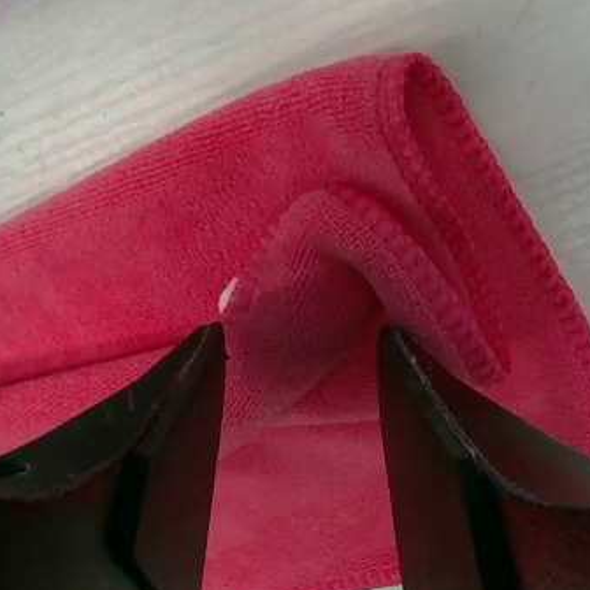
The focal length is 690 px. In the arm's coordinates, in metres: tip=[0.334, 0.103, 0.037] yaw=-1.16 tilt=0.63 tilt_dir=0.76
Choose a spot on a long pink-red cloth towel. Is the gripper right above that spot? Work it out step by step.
Long pink-red cloth towel: at (348, 192)
Where the gripper would land: (310, 325)
Error right in the picture ≈ 0.008 m
Error up in the picture ≈ 0.031 m
Picture right, in the arm's axes = (cos(yaw), sin(yaw)) = (cos(-1.16), sin(-1.16)) = (0.399, -0.917)
Picture up, in the arm's axes = (-sin(yaw), cos(yaw)) = (0.917, 0.399)
Move = error right × picture right + error up × picture up = 0.008 × (0.399, -0.917) + 0.031 × (0.917, 0.399) = (0.032, 0.005) m
Goal = tip + move = (0.334, 0.103) + (0.032, 0.005) = (0.366, 0.108) m
Distance to move = √(0.032² + 0.005²) = 0.032 m
Lined up (within 0.02 m)? 0.032 ≥ 0.02, so no
